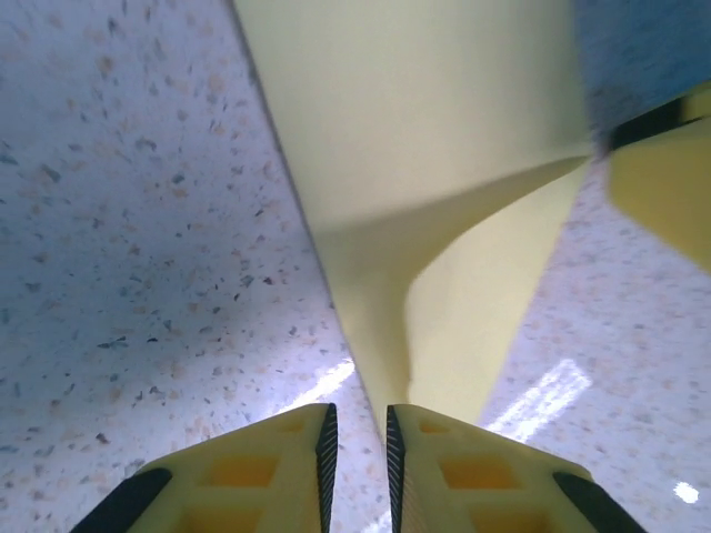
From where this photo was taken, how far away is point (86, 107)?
approximately 100mm
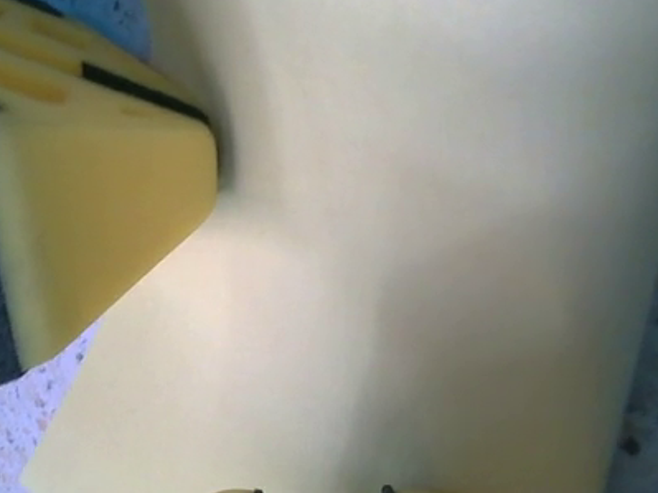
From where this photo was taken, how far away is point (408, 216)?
approximately 86mm
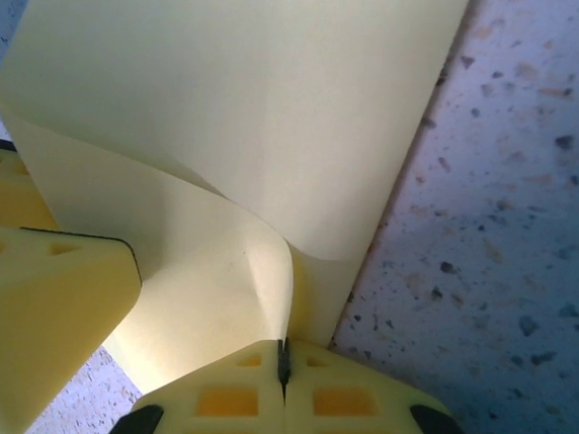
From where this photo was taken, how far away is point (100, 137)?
approximately 107mm
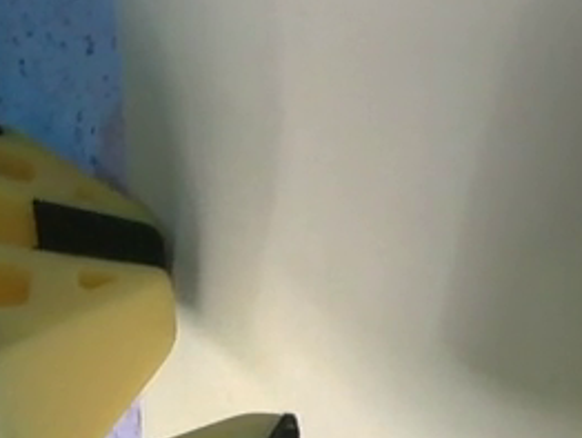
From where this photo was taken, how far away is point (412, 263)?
approximately 120mm
